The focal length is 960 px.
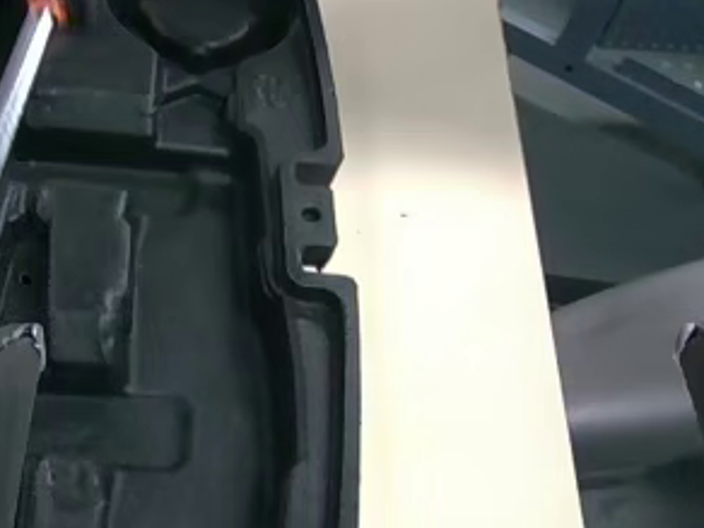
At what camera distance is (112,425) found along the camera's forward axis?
0.214 m

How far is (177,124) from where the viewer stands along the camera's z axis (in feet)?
0.865

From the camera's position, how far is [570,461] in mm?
245

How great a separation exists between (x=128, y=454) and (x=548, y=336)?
12.0 cm

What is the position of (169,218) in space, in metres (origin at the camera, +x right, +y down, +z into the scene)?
(-0.049, -0.012, 0.255)

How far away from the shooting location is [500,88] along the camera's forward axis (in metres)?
0.324

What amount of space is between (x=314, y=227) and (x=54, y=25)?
88mm

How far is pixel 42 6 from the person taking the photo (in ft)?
0.776

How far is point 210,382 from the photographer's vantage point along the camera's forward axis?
229mm

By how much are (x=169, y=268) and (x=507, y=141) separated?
0.401ft

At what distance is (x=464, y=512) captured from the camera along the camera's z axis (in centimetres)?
22.9

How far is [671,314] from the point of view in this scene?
478mm

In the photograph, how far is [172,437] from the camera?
0.217 m

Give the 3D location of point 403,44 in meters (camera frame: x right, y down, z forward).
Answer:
(0.017, -0.073, 0.326)

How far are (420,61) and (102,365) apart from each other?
0.534ft

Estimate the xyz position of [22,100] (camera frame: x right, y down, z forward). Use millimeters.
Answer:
(-79, -39, 227)

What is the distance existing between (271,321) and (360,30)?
133 millimetres
